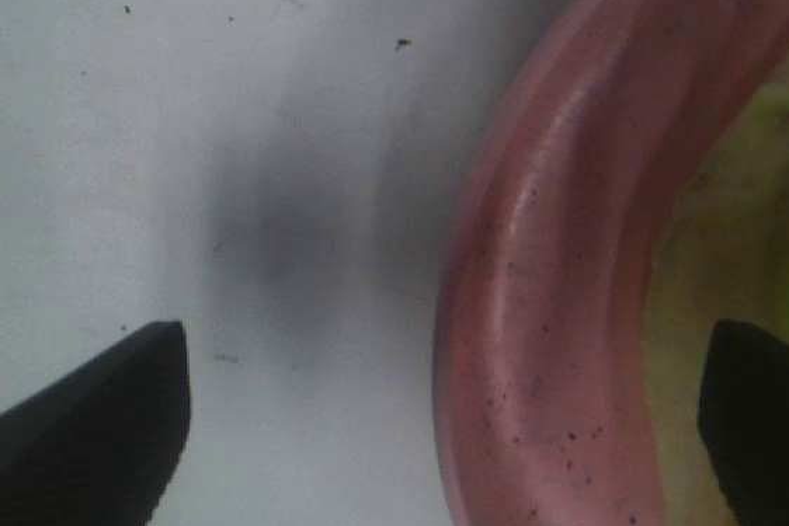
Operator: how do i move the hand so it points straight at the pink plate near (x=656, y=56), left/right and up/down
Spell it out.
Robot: Right by forty-one millimetres / up by forty-seven millimetres.
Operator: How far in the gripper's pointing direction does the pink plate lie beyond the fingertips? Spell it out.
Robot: Thirty-six millimetres.
